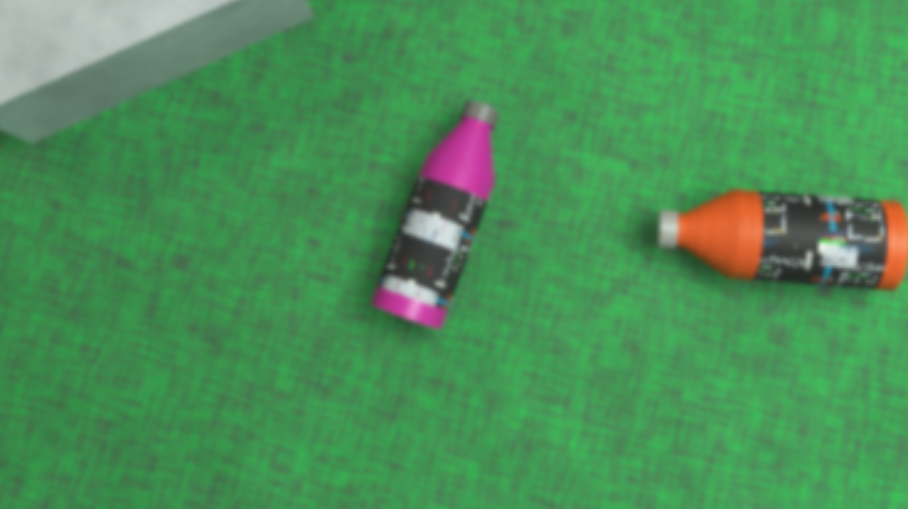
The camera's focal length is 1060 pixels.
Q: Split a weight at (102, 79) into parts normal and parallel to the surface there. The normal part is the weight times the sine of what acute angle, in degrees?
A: about 0 degrees
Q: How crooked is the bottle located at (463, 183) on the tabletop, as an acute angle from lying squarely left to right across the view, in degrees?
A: about 70 degrees
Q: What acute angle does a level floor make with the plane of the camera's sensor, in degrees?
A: about 6 degrees
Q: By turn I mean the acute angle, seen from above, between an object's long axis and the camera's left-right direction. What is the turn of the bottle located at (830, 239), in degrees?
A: about 5 degrees
